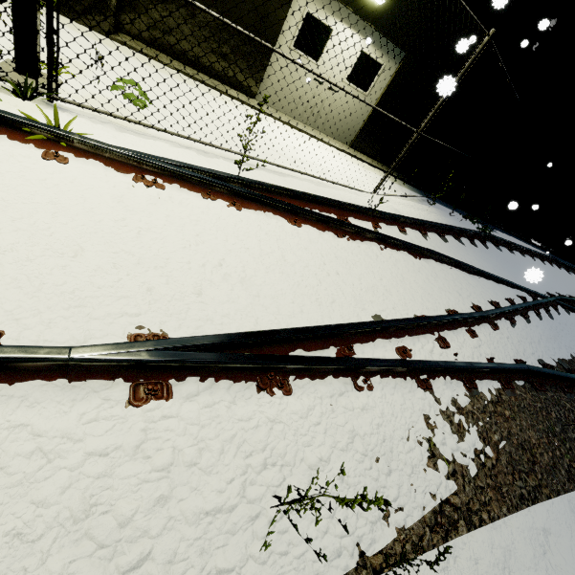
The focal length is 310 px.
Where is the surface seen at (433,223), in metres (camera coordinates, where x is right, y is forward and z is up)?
(2.88, 5.91, 1.26)

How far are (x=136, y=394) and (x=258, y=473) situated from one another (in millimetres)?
769

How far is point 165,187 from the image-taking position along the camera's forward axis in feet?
9.74

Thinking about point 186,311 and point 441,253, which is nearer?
point 186,311

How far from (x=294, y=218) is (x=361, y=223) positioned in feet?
4.65

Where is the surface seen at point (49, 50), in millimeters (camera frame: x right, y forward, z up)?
(-2336, 2996, 2334)

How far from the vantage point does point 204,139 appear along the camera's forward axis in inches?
182

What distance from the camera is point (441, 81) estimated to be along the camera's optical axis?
2.05m

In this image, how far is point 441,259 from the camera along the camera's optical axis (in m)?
5.13

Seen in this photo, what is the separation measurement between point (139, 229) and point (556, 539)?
13.9 ft

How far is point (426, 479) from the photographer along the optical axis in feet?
7.24

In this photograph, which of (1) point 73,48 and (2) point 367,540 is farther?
(1) point 73,48

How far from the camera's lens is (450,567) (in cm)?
196

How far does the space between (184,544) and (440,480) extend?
1.83 meters

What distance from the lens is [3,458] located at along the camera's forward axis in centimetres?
125

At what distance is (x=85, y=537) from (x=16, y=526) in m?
0.24

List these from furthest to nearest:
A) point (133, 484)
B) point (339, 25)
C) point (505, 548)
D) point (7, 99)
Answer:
1. point (339, 25)
2. point (7, 99)
3. point (505, 548)
4. point (133, 484)

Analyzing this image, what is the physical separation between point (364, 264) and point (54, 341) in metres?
3.17

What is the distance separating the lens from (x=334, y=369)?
2.29m

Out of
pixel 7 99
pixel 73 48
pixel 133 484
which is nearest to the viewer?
pixel 133 484

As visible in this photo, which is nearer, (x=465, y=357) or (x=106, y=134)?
(x=106, y=134)

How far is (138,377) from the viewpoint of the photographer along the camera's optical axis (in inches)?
65.2

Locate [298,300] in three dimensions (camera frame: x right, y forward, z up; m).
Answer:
(0.11, 2.74, -0.12)
